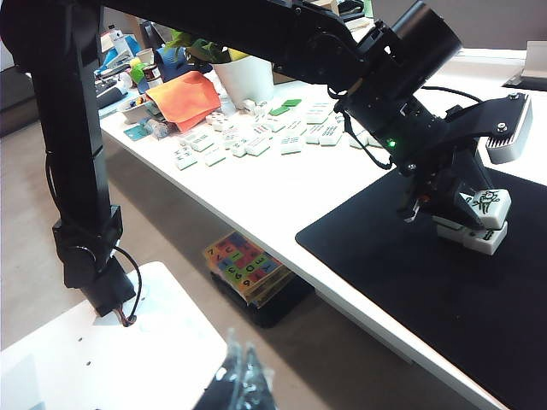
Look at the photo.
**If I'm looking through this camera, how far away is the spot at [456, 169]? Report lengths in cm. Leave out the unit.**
40

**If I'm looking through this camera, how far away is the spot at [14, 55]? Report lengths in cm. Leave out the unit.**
37

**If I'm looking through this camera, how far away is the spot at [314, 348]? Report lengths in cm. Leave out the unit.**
125

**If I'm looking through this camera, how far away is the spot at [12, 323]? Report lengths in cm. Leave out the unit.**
171

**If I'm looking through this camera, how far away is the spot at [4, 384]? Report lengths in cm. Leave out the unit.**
50

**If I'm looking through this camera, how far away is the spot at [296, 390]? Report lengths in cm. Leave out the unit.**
116

